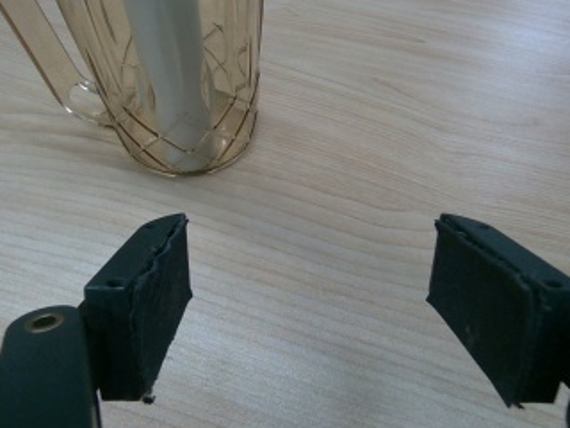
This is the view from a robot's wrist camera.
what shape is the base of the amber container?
round

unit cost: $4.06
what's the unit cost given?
$4.06

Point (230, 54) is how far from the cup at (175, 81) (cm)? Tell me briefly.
The cup at (175, 81) and point (230, 54) are 2.4 cm apart.

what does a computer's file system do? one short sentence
It organizes how files are stored on and retrieved from a drive.

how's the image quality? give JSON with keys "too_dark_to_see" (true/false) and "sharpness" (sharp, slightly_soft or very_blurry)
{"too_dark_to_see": false, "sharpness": "slightly_soft"}

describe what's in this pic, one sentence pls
A see-through amber container with a handle and a pale upright piece inside stands on a light wood-grain surface, with two dark gripper jaws in the foreground.

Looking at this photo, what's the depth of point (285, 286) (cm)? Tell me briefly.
Point (285, 286) lies at roughly 15.5 cm from the camera.

